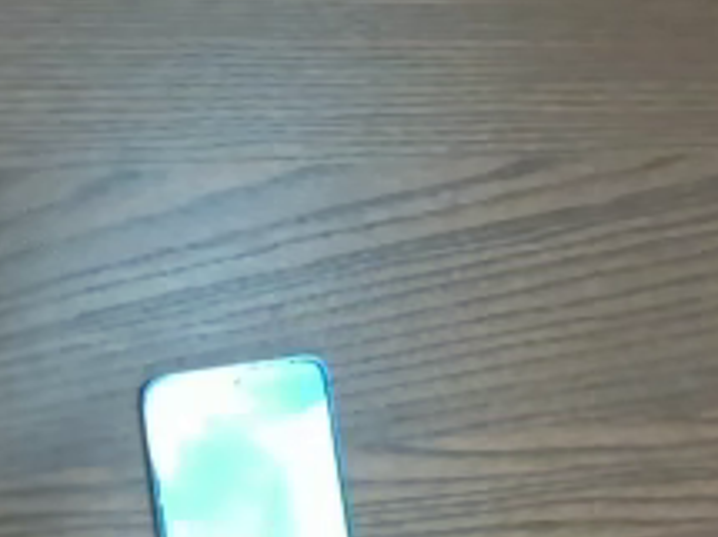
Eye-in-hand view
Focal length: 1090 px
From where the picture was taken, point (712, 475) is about 50.3 centimetres away.
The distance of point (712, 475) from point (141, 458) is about 25.6 centimetres.
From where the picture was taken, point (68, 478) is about 41.5 centimetres away.
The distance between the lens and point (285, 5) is 46.9 centimetres.
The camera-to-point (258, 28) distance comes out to 46.3 centimetres.
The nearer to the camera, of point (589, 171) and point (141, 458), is point (141, 458).
